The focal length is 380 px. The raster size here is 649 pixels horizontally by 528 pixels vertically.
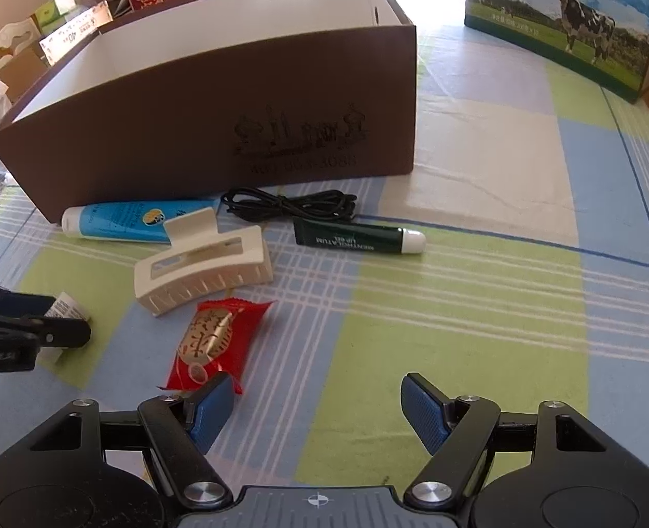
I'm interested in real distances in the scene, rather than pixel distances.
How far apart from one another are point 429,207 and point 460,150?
0.075 meters

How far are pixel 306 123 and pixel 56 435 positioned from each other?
0.230 meters

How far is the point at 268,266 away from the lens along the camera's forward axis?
0.773 feet

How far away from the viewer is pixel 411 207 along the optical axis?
0.266m

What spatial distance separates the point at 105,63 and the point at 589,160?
21.90 inches

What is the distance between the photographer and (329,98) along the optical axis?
0.760 ft

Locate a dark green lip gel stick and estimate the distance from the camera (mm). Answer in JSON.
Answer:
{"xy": [357, 239], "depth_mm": 242}

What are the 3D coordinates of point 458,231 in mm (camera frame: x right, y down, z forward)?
(90, -22, 249)

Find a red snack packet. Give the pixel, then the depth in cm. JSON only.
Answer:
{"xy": [215, 338], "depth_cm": 18.8}

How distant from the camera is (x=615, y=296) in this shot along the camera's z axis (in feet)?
0.664

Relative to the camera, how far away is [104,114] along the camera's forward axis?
226mm

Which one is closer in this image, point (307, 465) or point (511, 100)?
point (307, 465)

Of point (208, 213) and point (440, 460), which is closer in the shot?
point (440, 460)

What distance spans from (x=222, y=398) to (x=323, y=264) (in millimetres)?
144

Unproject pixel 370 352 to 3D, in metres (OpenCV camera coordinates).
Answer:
(0.025, 0.048, 0.207)

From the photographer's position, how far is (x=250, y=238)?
234 millimetres

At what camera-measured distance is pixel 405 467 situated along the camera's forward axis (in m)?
0.166

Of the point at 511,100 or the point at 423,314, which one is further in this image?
the point at 511,100

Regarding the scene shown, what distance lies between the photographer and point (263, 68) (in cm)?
21.2

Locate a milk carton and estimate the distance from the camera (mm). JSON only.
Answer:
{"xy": [562, 11], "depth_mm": 332}
